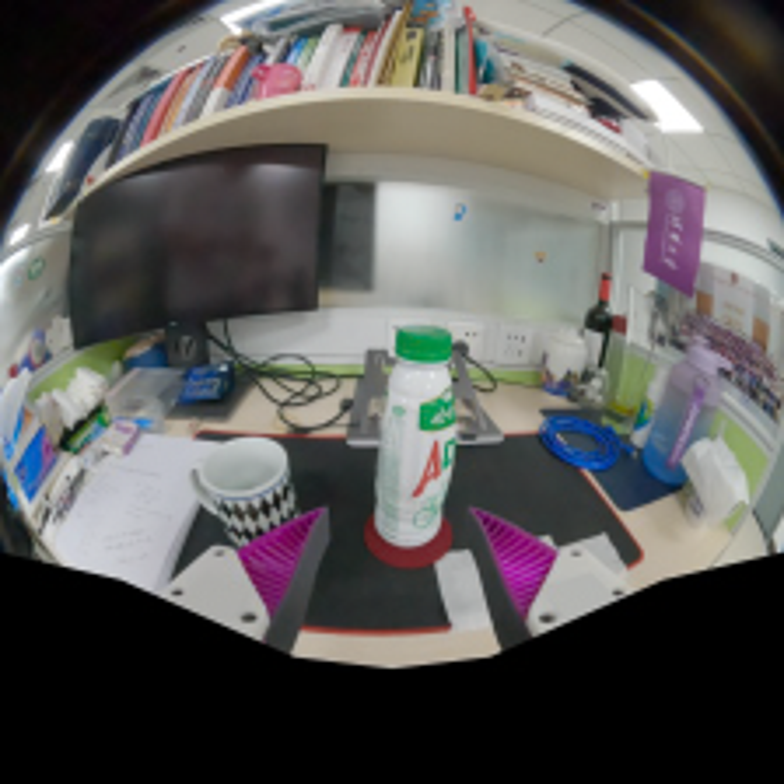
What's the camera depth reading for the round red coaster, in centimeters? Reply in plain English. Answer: The distance from the camera to the round red coaster is 29.0 cm.
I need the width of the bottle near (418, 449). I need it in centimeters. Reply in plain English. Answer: From the image, the width of the bottle near (418, 449) is estimated at 5.8 cm.
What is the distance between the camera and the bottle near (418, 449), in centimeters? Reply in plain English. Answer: Along the camera's viewing axis, the bottle near (418, 449) is 23.0 cm out.
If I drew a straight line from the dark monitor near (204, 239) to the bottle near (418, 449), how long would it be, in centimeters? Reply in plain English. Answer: Going straight from the dark monitor near (204, 239) to the bottle near (418, 449) covers 55.9 cm.
